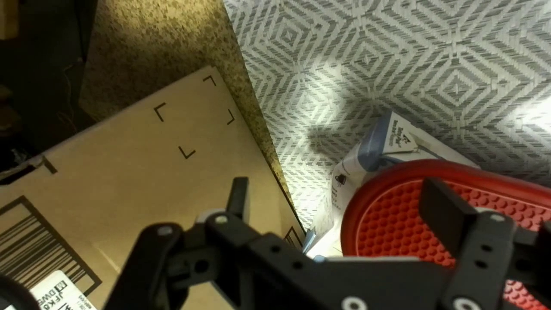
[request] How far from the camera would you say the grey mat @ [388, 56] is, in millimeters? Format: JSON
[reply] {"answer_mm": 250}
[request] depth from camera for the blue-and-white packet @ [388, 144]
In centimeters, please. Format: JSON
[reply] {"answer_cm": 23.3}
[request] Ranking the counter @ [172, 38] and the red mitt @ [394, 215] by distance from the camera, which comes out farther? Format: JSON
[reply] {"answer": "counter"}
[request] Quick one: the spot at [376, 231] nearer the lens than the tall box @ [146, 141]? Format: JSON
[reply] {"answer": true}
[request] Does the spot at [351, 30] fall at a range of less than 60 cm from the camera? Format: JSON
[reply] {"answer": true}
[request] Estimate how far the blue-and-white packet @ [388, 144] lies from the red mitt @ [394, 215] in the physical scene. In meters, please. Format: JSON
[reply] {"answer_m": 0.053}
